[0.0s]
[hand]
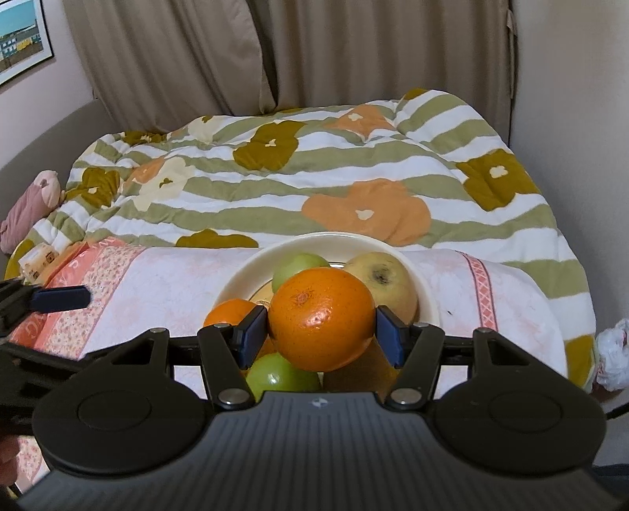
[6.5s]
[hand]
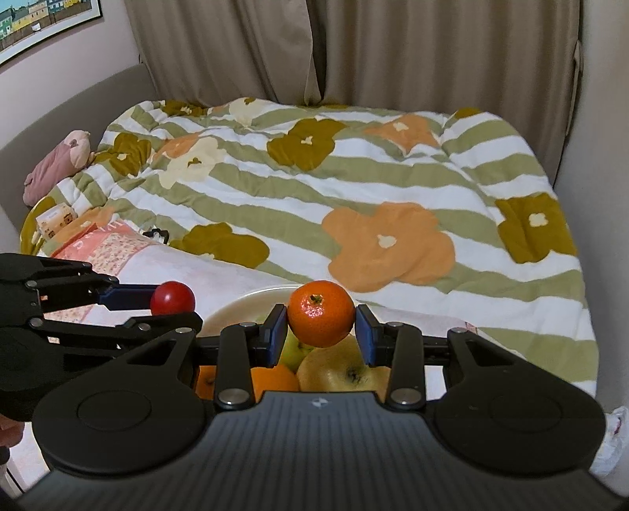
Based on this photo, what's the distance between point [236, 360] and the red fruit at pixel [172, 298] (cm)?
around 12.1 centimetres
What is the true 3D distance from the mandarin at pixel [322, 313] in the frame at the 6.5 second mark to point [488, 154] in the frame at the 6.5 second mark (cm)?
around 80.7 centimetres
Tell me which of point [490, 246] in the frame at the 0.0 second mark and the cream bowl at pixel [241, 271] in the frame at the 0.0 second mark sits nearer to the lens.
the cream bowl at pixel [241, 271] in the frame at the 0.0 second mark
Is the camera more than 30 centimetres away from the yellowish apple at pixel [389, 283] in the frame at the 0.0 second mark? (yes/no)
no
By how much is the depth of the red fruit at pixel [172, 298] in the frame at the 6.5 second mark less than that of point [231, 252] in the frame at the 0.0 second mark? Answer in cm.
19.3 centimetres
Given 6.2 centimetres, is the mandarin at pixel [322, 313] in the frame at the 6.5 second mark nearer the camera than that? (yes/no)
no
